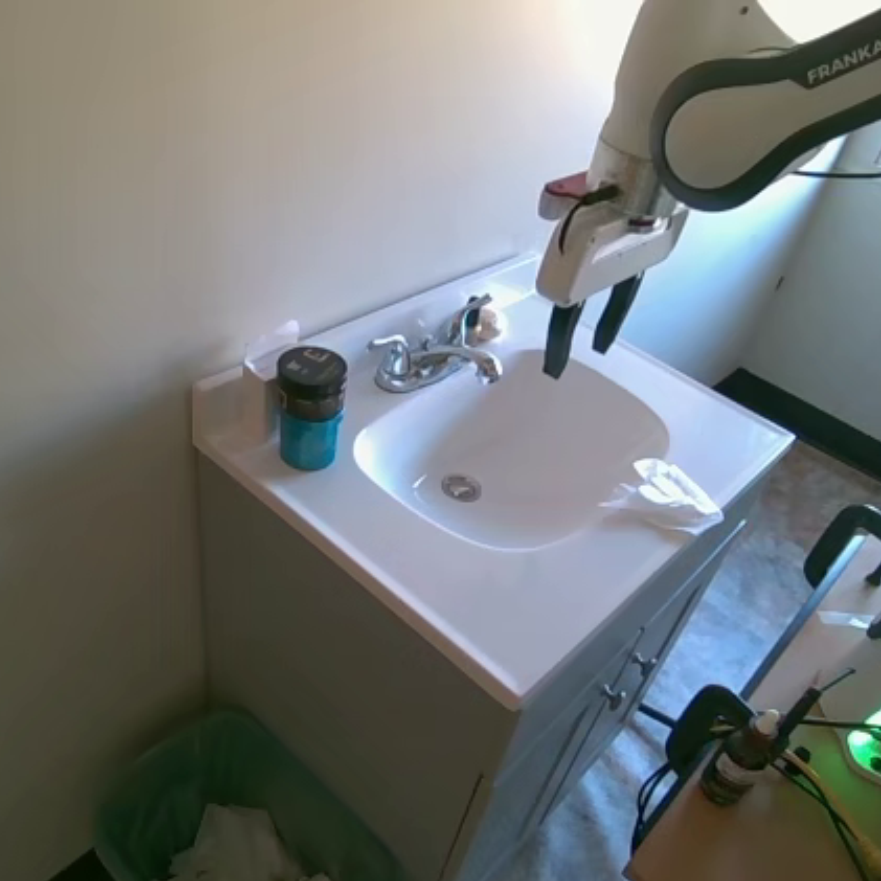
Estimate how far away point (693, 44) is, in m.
0.628
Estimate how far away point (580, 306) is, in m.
0.770
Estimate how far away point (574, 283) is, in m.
0.720
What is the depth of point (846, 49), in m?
0.512
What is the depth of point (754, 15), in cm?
61.7
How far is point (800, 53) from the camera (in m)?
0.528
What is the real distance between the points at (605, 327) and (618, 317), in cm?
1.9
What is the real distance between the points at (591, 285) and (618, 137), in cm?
12.3
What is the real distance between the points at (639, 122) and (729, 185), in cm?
13.7
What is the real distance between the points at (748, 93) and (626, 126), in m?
0.149
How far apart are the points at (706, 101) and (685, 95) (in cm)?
1.8
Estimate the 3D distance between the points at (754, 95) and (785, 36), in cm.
12.1
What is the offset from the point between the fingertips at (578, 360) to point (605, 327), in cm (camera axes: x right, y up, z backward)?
3.0, 3.6, -0.8
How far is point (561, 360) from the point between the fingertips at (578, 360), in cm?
5.6
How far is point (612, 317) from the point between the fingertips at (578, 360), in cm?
5.7
